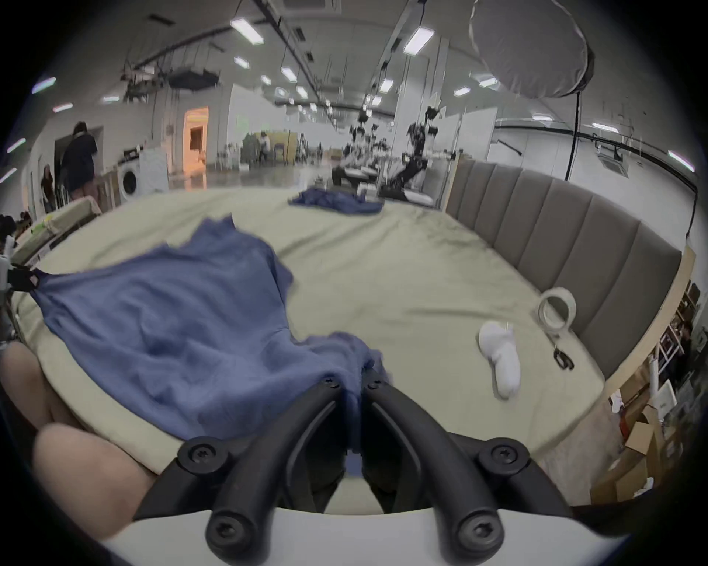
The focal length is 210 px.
**Question:** Depth to the point at (x=428, y=293), please. Tell me briefly.
**Answer:** The point at (x=428, y=293) lies at roughly 0.380 m from the camera.

**Question:** Give me the range from the camera to the point at (x=391, y=179). Tell me briefly.
**Answer:** The point at (x=391, y=179) sits 2.492 m from the camera.

**Question:** how far the white sock at (x=499, y=357) from the point at (x=389, y=240)
Tell me briefly.
**Answer:** As the crow flies, the white sock at (x=499, y=357) to the point at (x=389, y=240) is 0.412 m.

**Question:** what is distance between the point at (x=335, y=212) and the point at (x=428, y=293)
Tell me briefly.
**Answer:** distance from the point at (x=335, y=212) to the point at (x=428, y=293) is roughly 0.481 m

